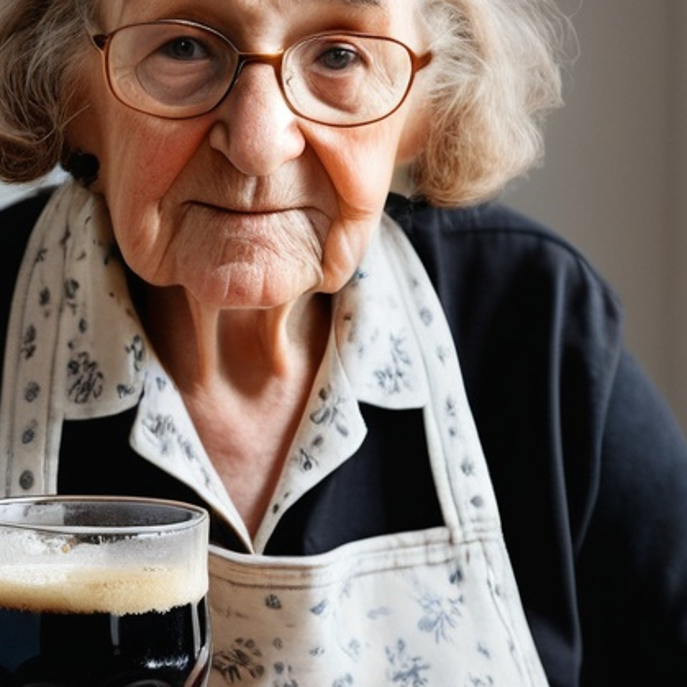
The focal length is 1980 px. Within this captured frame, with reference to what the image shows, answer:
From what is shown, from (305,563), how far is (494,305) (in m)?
0.30

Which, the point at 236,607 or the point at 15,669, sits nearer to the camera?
the point at 15,669

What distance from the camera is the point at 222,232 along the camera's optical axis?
136 cm

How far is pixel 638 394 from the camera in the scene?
1588 mm

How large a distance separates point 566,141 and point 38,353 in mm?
1965

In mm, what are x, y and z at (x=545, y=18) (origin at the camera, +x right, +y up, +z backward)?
(174, 279, -1736)

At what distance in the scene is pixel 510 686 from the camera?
1.44m

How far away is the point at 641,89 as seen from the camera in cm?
332

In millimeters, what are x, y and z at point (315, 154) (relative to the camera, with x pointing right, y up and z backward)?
(-19, 129, -1368)

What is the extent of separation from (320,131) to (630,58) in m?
2.05

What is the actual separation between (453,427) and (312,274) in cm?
19

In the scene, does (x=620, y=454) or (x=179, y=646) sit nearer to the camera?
(x=179, y=646)

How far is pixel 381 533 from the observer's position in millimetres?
1462

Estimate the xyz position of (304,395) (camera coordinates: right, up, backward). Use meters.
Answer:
(-0.03, -0.04, -1.52)

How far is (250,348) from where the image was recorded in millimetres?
1517

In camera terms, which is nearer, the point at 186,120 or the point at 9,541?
the point at 9,541

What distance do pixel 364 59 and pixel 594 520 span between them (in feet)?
1.35

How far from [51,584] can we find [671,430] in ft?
2.50

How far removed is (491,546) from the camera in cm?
147

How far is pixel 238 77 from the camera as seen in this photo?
134 cm

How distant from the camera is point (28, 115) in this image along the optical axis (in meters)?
1.52
